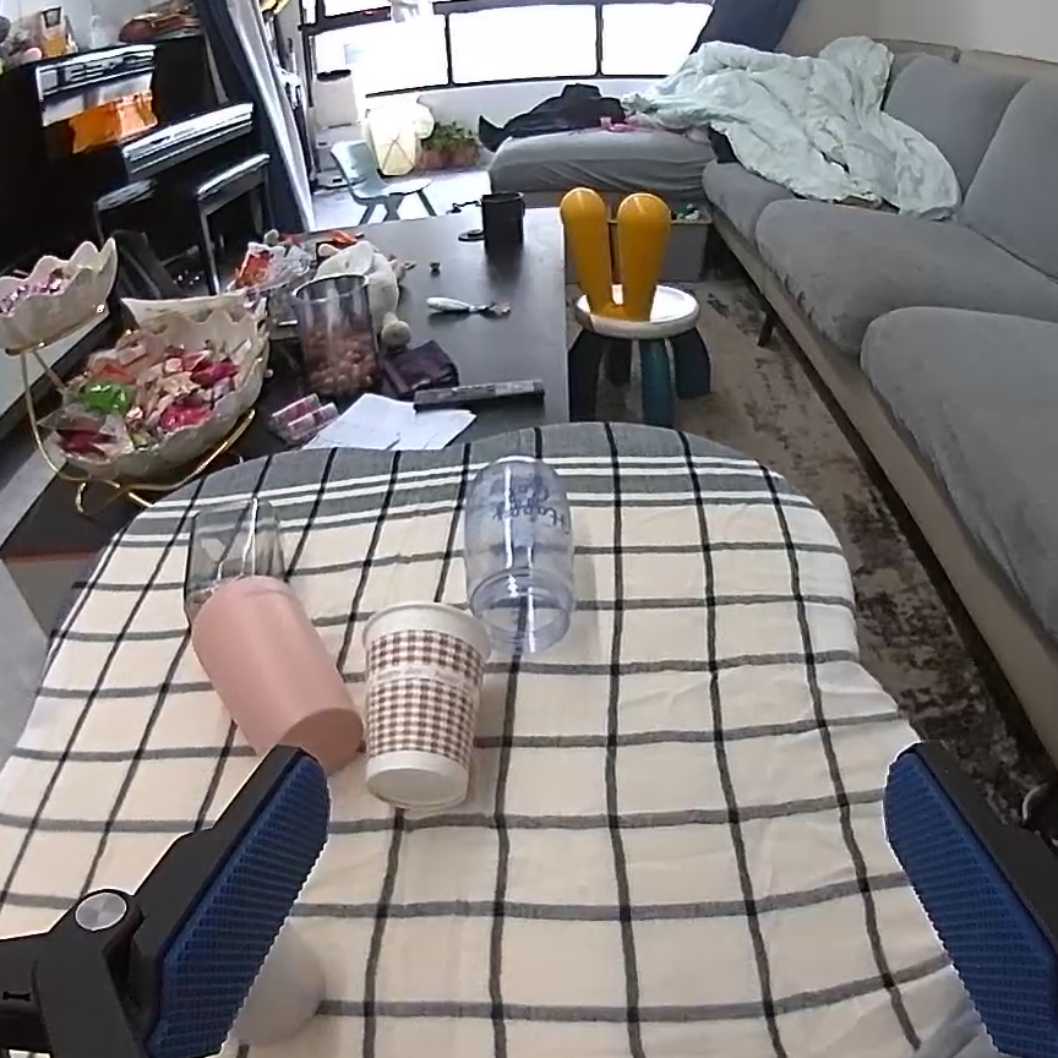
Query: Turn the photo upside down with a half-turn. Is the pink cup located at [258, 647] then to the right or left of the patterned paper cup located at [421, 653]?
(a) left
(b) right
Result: b
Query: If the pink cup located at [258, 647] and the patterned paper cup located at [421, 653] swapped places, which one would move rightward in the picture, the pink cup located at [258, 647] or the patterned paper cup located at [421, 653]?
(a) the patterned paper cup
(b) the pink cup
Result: b
